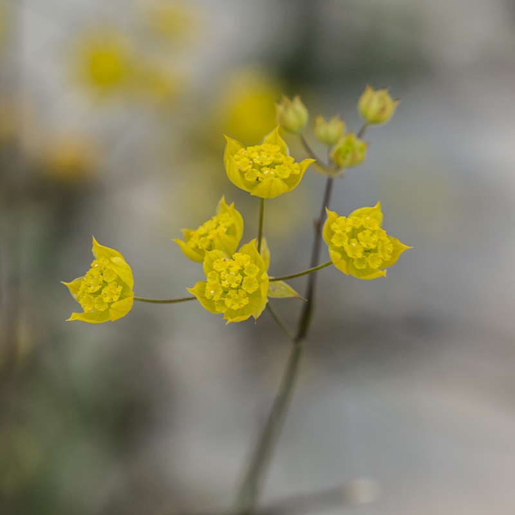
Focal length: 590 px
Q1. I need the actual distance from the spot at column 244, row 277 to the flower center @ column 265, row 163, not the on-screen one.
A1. About 16 millimetres, straight-line.

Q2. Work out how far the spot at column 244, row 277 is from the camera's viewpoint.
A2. Approximately 74 millimetres.

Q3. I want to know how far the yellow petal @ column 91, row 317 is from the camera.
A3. About 77 millimetres from the camera.

